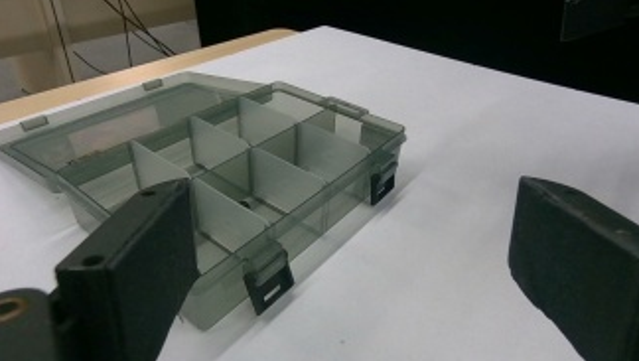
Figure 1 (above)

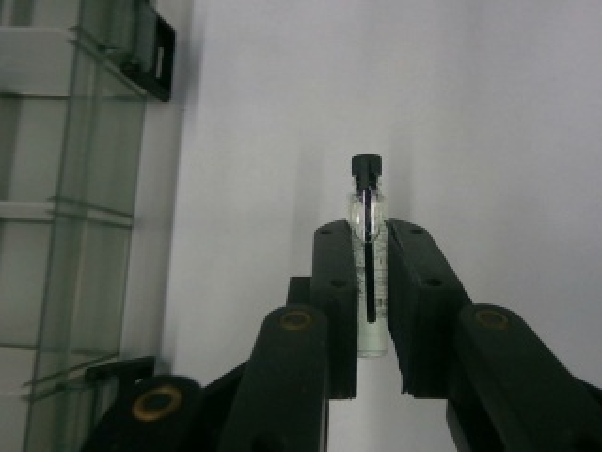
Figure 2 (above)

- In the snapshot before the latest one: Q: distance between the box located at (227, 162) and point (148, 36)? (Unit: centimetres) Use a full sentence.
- The 3D distance between the box located at (227, 162) and point (148, 36) comes to 164.4 cm.
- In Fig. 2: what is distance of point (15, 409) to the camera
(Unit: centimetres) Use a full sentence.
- Seen from the camera, point (15, 409) lies at a depth of 15.0 cm.
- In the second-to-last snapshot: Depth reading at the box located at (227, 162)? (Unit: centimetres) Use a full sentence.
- The distance from the camera to the box located at (227, 162) is 26.3 cm.
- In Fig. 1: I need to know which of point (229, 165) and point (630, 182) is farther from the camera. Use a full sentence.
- Of point (229, 165) and point (630, 182), the more distant from the viewpoint is point (630, 182).
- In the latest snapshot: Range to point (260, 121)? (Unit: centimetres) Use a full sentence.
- Measured from the camera, point (260, 121) is 14.7 cm away.
